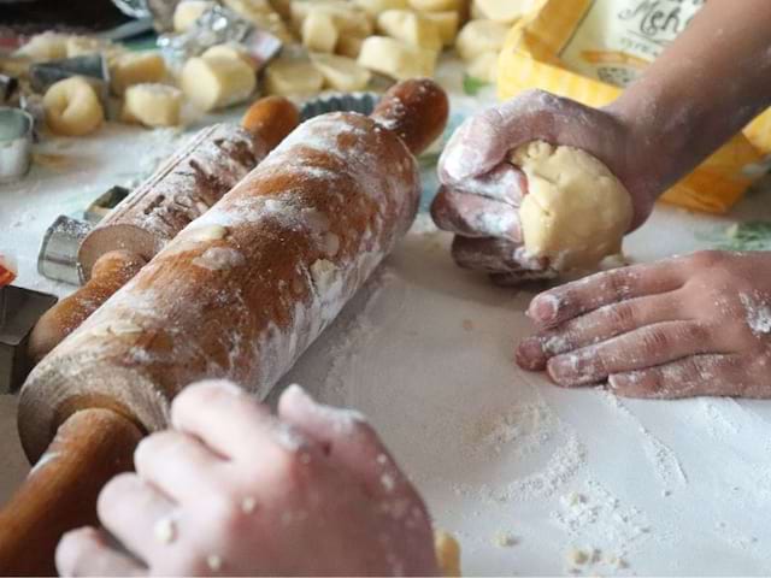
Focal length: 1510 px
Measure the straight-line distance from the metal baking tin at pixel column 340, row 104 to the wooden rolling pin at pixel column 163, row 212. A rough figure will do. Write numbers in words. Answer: Nine inches
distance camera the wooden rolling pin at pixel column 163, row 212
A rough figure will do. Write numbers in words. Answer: Twenty-nine inches
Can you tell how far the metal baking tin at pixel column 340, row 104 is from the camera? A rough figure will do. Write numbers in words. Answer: Thirty-seven inches
